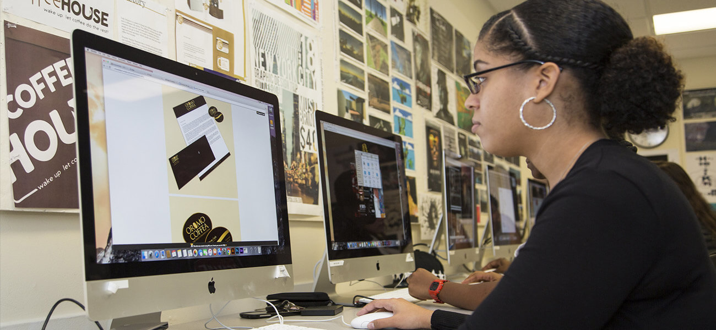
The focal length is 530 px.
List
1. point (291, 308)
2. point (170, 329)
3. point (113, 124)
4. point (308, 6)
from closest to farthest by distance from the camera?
point (113, 124) < point (170, 329) < point (291, 308) < point (308, 6)

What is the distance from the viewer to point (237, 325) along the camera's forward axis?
1198 mm

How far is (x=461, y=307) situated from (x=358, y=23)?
1.44 m

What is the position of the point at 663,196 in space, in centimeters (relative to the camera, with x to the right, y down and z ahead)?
(43, 4, 74)

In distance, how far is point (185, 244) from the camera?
1.00 metres

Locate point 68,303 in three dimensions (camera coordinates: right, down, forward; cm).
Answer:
(-61, 29, 112)

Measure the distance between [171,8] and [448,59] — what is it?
7.49 feet

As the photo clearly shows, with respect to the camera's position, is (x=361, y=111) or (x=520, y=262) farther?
(x=361, y=111)

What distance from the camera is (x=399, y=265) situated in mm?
1809

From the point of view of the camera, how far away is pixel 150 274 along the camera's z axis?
914 millimetres

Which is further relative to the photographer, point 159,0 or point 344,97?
point 344,97

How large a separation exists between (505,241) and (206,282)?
221 centimetres

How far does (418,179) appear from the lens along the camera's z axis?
9.39 ft

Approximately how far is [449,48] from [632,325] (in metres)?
2.90

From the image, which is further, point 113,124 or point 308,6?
point 308,6

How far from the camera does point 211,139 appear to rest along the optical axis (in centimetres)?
111

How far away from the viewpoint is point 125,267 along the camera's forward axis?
2.87 feet

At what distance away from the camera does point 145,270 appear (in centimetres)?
91

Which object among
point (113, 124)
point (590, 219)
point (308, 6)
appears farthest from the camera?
point (308, 6)

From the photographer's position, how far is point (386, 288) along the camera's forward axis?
217 cm

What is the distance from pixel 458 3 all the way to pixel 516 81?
303cm

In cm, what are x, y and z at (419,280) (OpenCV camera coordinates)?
(18, 34, 156)

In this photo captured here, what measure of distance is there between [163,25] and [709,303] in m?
1.33
